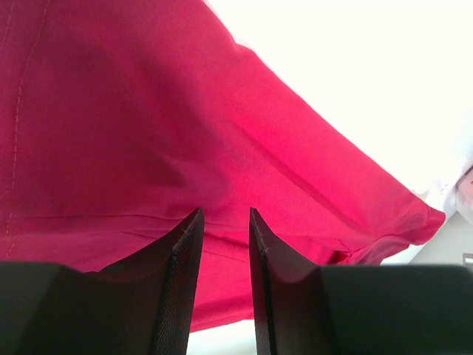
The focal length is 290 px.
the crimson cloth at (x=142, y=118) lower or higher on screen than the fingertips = higher
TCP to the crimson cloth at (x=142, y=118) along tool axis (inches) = 0.7
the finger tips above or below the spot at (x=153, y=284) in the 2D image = above
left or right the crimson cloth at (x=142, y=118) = left
